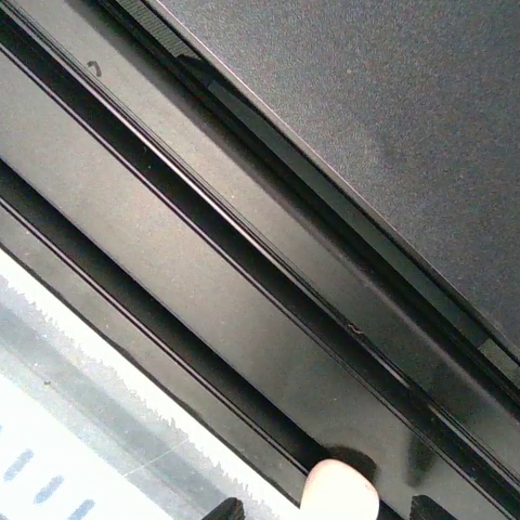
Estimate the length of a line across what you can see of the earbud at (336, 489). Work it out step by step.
Actual span ≈ 1.7 cm
Edges: (304, 489), (375, 489)
Apparent span = 375 − 304 = 71 px
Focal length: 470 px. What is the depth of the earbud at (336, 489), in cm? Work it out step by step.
Distance from the camera = focal length × actual span / apparent span = 470 × 1.7 / 71 = 11.3 cm
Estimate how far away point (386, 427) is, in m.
0.11
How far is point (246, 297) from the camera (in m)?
0.11
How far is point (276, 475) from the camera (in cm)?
12.1
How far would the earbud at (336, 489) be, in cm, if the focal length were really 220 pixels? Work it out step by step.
Distance from the camera = focal length × actual span / apparent span = 220 × 1.7 / 71 = 5.3 cm
